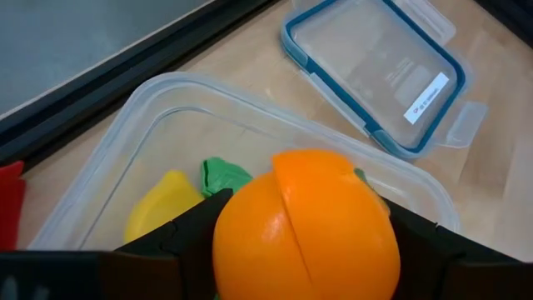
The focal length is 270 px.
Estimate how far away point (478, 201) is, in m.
0.246
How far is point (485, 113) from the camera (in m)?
0.300
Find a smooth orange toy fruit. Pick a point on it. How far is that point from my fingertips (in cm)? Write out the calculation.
Where the fingertips would meet: pixel (294, 199), depth ~ 11.0 cm
Smooth orange toy fruit: pixel (306, 246), depth ~ 6.1 cm
Forward = object depth - fingertip depth = 6.1 - 11.0 = -4.9 cm
Right of the fingertips ~ -0.2 cm
Down from the fingertips ~ 0.2 cm
Distance = sqrt(forward**2 + right**2 + down**2) = sqrt((-4.9)**2 + (-0.2)**2 + 0.2**2) = 4.9 cm
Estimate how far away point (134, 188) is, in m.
0.161
